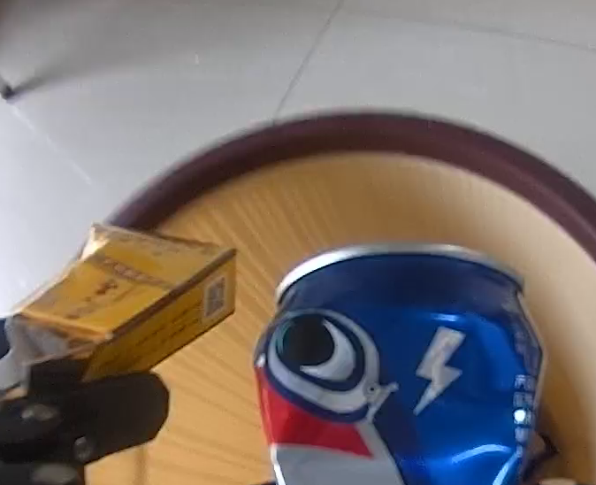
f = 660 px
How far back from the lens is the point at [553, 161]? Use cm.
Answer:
78.8 cm
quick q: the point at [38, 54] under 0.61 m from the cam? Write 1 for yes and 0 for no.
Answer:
0
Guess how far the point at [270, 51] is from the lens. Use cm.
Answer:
102.9 cm
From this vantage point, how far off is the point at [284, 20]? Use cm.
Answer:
105.4 cm
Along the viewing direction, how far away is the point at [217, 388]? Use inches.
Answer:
14.1 in
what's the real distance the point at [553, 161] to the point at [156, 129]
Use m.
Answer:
0.608 m
